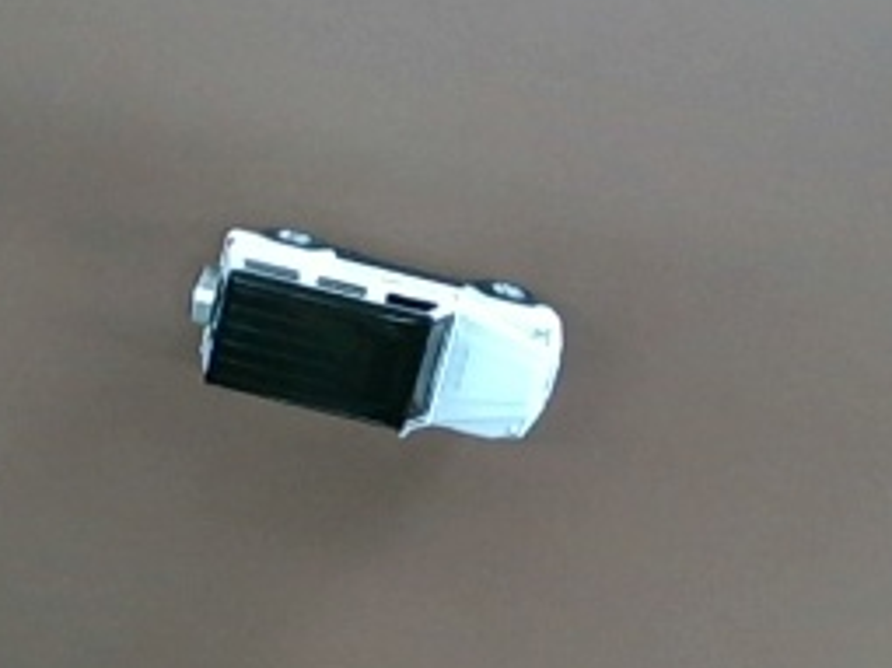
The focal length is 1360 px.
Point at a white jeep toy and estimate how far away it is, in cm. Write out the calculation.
Position in the image: (323, 327)
Endpoints: (192, 293), (553, 380)
Size in pixels = sqrt((553 - 192)^2 + (380 - 293)^2) = 371 px
True size: about 13.0 cm
Depth = focal length * true size / size in pixels = 1360 * 13.0 / 371 = 47.7 cm
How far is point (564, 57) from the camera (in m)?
0.483
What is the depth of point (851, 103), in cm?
48.3
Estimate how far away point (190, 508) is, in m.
0.525
